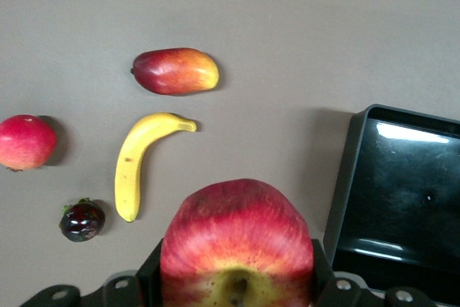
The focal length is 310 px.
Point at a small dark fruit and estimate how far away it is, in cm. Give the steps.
Position in the image: (83, 221)
Opposite edges: (74, 204), (90, 239)
Apparent span = √((90 − 74)² + (239 − 204)²) = 38 px
Actual span ≈ 5.9 cm
Distance from the camera = focal length × actual span ÷ apparent span = 310 × 5.9 ÷ 38 = 48.1 cm
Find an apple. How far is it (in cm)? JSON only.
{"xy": [237, 247], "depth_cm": 12.1}
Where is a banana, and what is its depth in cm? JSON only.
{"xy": [135, 163], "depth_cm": 46.4}
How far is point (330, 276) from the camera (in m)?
0.120
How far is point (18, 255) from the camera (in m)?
0.521
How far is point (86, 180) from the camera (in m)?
0.503
